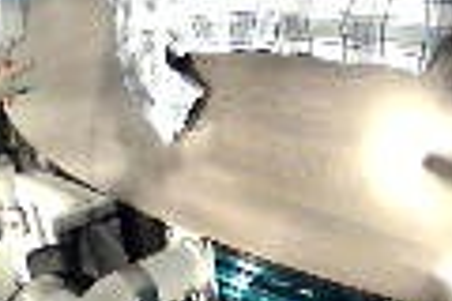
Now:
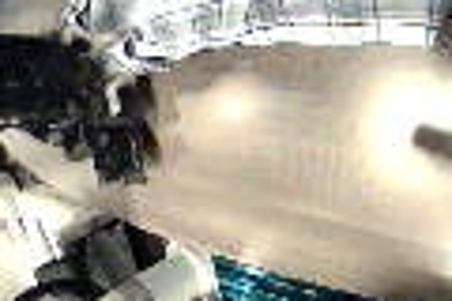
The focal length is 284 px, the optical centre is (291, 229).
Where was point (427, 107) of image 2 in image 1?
[424, 124]
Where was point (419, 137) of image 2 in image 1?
[417, 150]
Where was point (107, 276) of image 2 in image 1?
[97, 267]
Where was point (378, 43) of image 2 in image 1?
[382, 65]
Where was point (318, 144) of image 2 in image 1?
[325, 149]
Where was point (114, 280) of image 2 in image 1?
[104, 270]
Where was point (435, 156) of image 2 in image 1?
[431, 167]
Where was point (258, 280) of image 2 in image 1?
[254, 276]
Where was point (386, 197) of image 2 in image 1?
[385, 199]
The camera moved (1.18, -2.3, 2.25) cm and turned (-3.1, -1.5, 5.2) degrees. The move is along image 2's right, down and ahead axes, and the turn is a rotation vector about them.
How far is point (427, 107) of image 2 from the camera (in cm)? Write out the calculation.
Same point in image 1: (424, 124)
Lens distortion: too large to triangulate
Depth by eye ≈ 18.6 cm
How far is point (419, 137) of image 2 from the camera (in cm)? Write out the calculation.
Same point in image 1: (417, 150)
Lens distortion: too large to triangulate
Depth by eye ≈ 19.8 cm
